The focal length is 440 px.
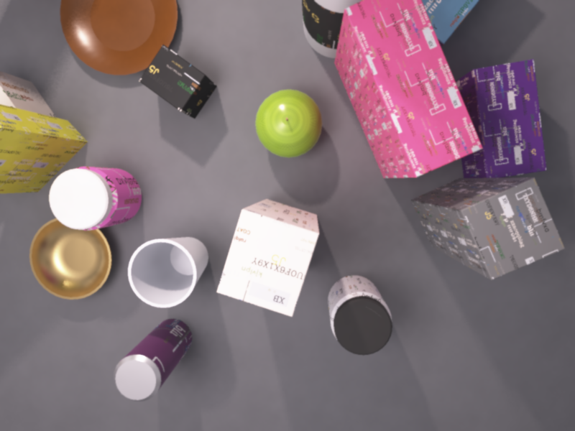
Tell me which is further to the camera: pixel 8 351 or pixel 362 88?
pixel 8 351

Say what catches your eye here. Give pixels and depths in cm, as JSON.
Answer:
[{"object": "jar", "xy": [95, 197], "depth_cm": 49.9}, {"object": "bowl", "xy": [70, 260], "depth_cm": 60.6}, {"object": "box", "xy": [402, 87], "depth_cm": 39.0}]

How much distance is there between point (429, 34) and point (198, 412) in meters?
0.553

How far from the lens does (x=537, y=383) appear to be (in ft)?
1.929

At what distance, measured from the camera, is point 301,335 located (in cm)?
60.1

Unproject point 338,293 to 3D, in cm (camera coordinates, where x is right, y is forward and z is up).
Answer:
(6.1, 53.1, -9.4)

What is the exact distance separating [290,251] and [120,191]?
25.7 cm

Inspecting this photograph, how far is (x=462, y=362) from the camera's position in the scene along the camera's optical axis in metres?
0.591

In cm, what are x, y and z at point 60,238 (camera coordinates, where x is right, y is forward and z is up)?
(-31.1, 60.2, -3.1)

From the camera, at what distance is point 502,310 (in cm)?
58.3

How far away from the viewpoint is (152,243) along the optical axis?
1.647 feet

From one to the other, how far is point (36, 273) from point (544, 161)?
643 millimetres

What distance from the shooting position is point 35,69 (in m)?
0.591

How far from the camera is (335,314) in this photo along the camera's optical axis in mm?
493

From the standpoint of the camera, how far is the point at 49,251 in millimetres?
602

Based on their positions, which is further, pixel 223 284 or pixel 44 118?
pixel 44 118

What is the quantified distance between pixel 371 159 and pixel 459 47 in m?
0.178

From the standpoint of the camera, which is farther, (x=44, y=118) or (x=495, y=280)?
(x=495, y=280)
